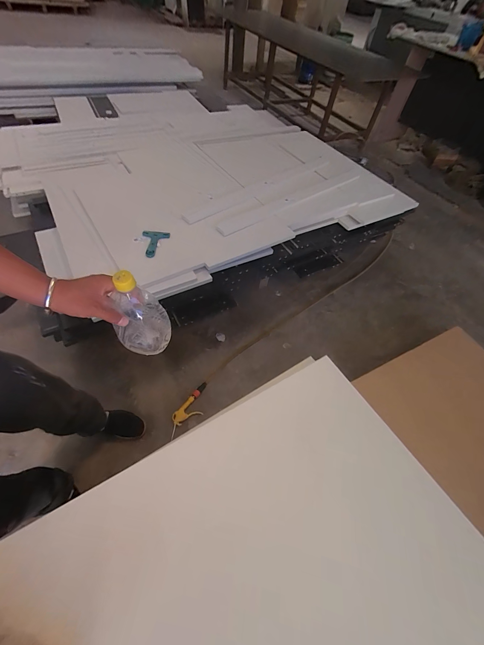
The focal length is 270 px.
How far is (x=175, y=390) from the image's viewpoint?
3.818ft

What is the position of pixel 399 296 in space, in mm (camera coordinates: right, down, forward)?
(933, -155, 1591)

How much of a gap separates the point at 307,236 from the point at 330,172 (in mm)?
456

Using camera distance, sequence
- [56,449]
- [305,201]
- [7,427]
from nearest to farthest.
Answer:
[7,427], [56,449], [305,201]

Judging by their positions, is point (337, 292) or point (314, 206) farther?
point (337, 292)

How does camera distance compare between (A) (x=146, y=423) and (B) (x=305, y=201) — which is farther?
(B) (x=305, y=201)

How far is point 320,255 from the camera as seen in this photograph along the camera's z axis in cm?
136.5

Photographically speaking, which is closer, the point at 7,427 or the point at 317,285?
the point at 7,427

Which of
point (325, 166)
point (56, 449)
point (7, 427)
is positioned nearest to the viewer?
point (7, 427)

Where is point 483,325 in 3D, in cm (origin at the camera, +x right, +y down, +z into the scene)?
(138.6, 1.6, 154.7)

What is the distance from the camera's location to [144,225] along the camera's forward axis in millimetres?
1045

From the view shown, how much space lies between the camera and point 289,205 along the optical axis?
1.18 meters

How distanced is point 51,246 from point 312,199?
113.7cm

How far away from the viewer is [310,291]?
1.53 m

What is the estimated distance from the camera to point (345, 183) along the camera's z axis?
1.38 m

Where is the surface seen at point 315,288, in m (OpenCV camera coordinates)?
(0.424, -0.194, 1.555)

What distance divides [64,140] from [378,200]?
1.73m

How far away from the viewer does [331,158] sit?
57.64 inches

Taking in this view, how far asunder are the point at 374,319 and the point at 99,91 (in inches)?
100.17

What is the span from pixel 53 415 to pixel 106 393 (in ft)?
1.72

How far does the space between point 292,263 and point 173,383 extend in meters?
0.80

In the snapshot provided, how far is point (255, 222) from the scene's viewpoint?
1089 millimetres

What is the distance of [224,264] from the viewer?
102.1cm
